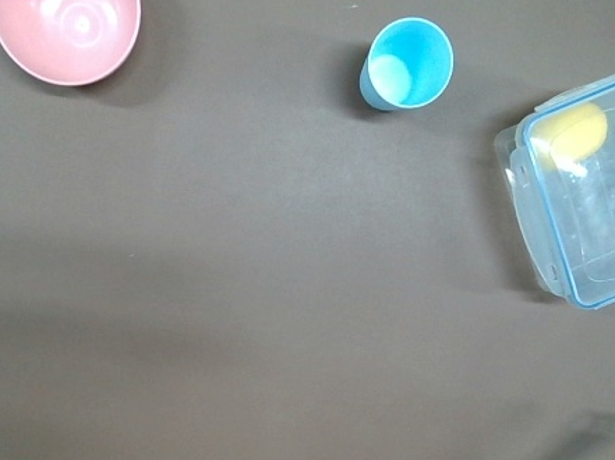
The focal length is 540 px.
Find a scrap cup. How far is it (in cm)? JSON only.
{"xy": [409, 63], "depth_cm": 53.6}
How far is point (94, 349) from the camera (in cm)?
59.2
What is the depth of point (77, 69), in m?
0.52
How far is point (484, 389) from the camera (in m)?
0.62
